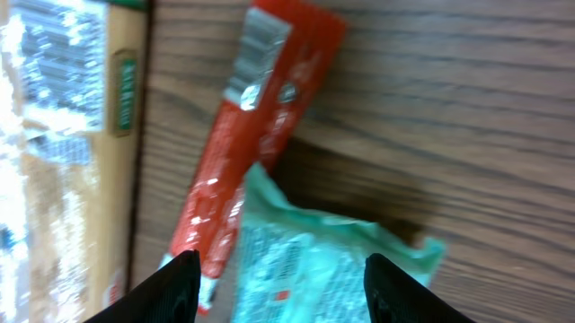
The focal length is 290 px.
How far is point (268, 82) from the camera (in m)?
0.10
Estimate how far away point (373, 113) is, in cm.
11.0
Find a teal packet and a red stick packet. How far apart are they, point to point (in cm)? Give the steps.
Teal packet: pixel (304, 247), depth: about 10.5 cm
Red stick packet: pixel (292, 36), depth: about 9.9 cm
Offset across the image: about 7.4 cm
Depth offset = 10.5 - 9.9 = 0.6 cm
Straight-line distance = sqrt(offset across the image^2 + depth offset^2) = sqrt(7.4^2 + 0.6^2) = 7.4 cm
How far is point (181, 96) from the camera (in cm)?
12.1
